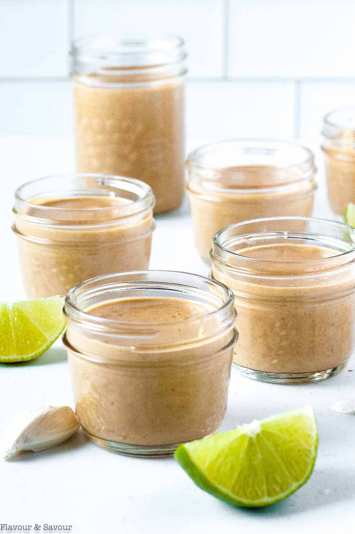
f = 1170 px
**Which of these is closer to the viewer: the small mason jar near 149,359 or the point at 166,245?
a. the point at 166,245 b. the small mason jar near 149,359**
b.

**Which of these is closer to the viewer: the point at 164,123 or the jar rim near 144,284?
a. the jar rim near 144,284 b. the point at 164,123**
a.

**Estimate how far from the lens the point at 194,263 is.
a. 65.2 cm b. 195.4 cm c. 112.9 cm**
a.

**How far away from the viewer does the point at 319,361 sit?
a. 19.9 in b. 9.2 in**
a.

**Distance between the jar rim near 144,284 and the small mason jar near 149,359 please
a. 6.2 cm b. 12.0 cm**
a.

